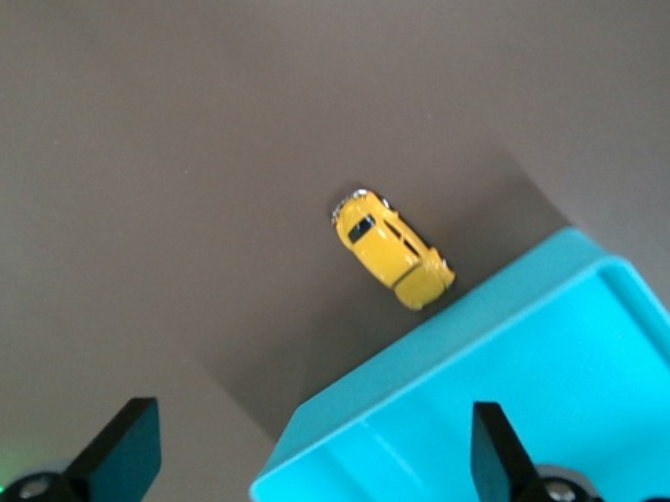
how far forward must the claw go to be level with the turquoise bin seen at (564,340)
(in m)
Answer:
0.273
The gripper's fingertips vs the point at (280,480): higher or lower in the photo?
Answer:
higher
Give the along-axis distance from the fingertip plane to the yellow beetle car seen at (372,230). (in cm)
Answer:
24.6
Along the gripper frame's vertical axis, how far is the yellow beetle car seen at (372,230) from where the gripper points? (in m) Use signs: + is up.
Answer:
0.023
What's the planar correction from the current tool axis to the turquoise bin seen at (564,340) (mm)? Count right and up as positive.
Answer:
189, -74
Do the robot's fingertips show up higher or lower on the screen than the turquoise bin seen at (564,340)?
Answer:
lower
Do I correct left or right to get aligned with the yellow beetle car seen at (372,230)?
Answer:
right
